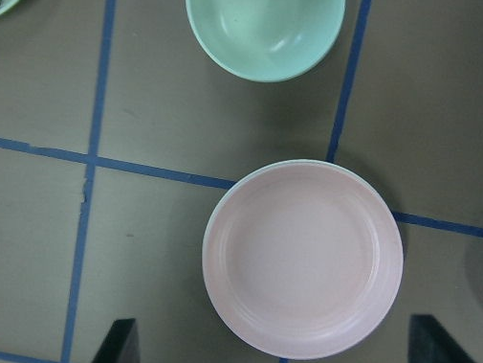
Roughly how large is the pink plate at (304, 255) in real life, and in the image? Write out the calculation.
Real size ≈ 20.5 cm
Opposite edges: (203, 259), (402, 259)
Size in pixels = 402 - 203 = 199 px
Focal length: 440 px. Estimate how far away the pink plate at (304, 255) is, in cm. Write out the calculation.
Depth = focal length · real size / size in pixels = 440 · 20.5 / 199 = 45.3 cm
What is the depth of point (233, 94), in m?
0.456
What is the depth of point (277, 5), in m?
0.437
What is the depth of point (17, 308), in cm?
49.1
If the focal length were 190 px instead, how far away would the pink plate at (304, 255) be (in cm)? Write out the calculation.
Depth = focal length · real size / size in pixels = 190 · 20.5 / 199 = 19.6 cm
